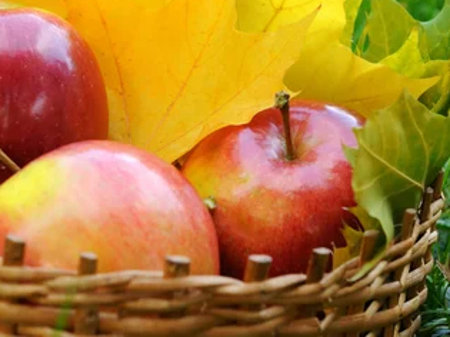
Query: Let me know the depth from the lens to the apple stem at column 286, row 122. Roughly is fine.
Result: 53 cm
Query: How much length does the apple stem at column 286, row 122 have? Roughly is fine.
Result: 2 cm
